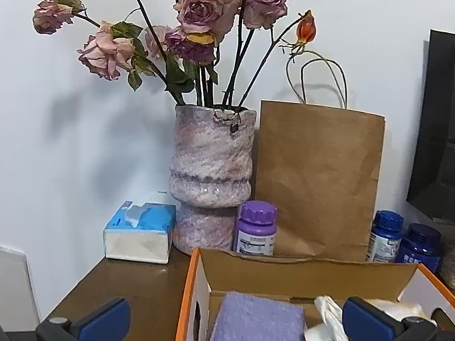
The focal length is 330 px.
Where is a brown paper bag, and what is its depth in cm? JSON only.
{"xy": [320, 175], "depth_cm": 50.7}
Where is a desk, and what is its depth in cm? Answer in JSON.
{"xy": [132, 291], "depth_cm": 43.2}
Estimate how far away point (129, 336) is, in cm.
34.9
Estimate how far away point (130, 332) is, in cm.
35.5
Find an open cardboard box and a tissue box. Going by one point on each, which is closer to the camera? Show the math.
Open cardboard box: pixel (190, 309), depth ≈ 31.2 cm
Tissue box: pixel (141, 233), depth ≈ 48.8 cm
Comparison: 31.2 < 48.8
Closer to the camera: open cardboard box
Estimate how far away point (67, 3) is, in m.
0.376
